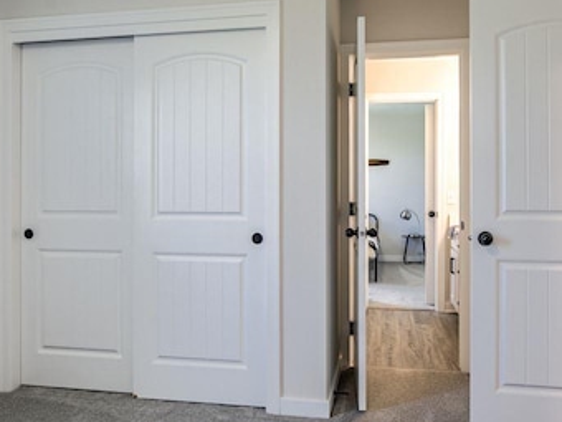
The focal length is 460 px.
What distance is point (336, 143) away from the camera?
2.71 metres

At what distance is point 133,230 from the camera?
256 cm

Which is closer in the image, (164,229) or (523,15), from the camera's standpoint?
(523,15)

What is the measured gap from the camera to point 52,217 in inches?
106

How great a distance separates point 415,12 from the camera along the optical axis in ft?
9.38

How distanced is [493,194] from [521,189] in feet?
0.39

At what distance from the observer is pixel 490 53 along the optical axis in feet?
6.49

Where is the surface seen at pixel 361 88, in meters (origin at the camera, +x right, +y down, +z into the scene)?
(0.40, -0.61, 2.24)

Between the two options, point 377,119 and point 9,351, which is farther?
point 377,119

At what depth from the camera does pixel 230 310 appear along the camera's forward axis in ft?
8.00

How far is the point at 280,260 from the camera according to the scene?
230 centimetres

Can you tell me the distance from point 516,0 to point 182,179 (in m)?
1.80

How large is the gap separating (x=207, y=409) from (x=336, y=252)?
111 cm

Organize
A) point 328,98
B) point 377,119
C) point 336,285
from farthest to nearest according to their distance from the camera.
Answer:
point 377,119 → point 336,285 → point 328,98

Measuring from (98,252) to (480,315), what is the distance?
2.02 meters

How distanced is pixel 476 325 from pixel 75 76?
8.10ft

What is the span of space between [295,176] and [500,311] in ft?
3.71

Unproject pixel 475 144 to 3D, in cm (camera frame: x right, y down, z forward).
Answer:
(87, -30, 201)

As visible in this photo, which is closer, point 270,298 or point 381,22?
point 270,298

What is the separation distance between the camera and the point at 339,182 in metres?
2.78

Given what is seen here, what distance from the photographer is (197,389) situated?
8.19 feet

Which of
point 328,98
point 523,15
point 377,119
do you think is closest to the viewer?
point 523,15

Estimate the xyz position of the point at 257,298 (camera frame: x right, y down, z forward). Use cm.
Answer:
(-12, 45, 240)
